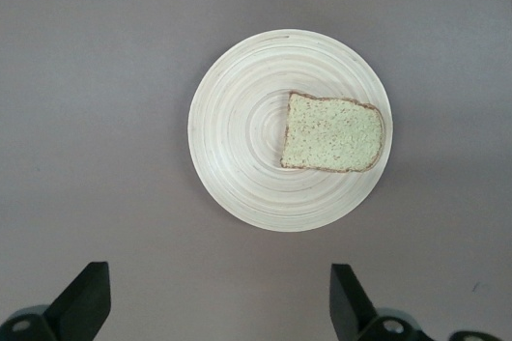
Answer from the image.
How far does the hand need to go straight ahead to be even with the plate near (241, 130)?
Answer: That'd be 428 millimeters.
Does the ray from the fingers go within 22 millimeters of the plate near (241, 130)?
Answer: No
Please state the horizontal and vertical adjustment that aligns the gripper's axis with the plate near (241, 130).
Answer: Shift 5 millimeters to the right and 46 millimeters up.
